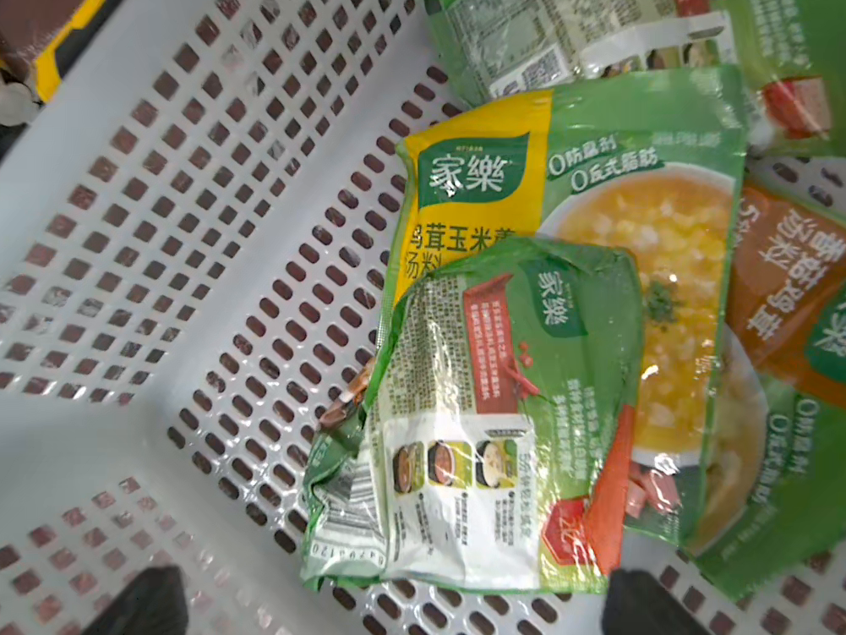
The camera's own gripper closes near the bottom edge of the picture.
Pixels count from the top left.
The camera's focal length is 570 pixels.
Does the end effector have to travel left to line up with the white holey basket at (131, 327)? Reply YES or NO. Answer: YES.
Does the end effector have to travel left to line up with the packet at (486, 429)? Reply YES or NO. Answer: NO.
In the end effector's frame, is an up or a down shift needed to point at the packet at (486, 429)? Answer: Down.
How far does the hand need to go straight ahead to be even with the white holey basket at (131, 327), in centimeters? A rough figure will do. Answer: Roughly 13 cm.
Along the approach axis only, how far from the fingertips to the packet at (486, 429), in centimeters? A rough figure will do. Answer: Roughly 10 cm.
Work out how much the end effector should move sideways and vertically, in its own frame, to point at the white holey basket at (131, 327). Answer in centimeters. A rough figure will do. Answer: 10 cm left, 3 cm down.
